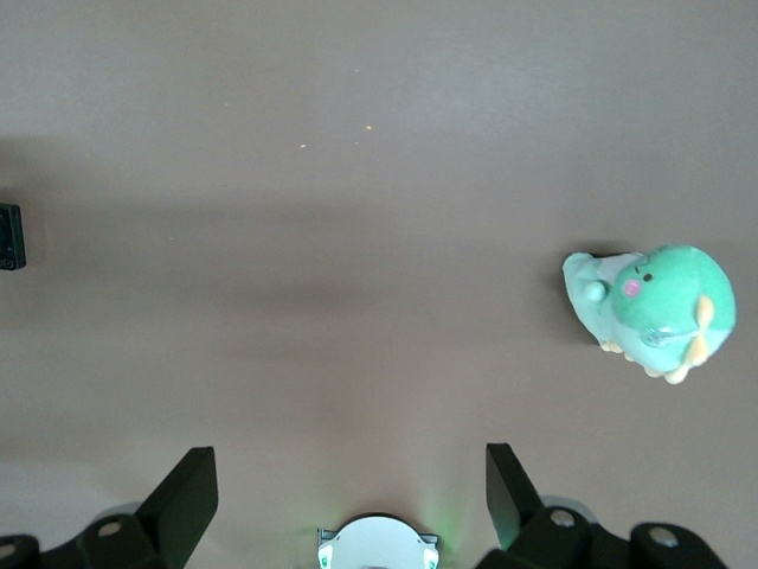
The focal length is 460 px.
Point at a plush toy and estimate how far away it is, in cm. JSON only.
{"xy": [659, 308], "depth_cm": 42.3}
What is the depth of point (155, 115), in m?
0.536
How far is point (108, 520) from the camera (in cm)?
10.5
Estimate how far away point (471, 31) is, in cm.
50.1
